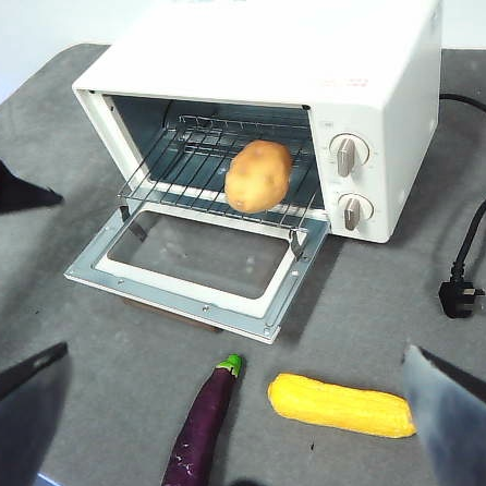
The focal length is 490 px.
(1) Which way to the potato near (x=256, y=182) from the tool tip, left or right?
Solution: right
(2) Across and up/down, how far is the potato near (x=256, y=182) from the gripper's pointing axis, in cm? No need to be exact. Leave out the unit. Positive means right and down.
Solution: 2, 3
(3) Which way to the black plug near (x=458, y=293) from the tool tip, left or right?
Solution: right
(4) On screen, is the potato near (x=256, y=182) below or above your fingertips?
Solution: Above.
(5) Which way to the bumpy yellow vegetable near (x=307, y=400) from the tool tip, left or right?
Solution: right
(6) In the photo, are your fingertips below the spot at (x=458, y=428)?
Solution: No.
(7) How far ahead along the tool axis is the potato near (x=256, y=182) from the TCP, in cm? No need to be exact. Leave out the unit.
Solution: 37
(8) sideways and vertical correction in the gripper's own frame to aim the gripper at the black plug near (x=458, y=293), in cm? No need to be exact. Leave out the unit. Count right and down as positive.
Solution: 21, 13
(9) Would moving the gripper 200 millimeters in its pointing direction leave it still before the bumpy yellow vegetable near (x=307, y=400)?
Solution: Yes.
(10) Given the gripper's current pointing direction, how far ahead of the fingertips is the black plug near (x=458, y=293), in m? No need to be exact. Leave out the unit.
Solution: 0.31
